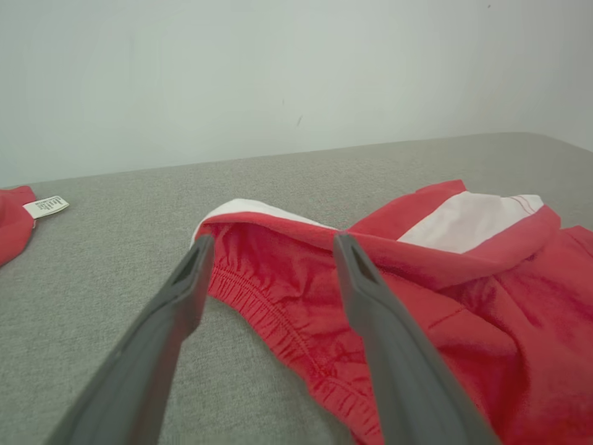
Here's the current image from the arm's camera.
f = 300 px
1. Roughly how much farther back than the spot at (189, 423) is the spot at (301, 312)? In mm, please.
33 millimetres
2. What is the Euclidean distance between the spot at (496, 149) and the spot at (189, 423)? In mm, please.
552 millimetres
3. What depth would a depth sensor at the camera report for the spot at (130, 183)? In mm, please.
335 millimetres
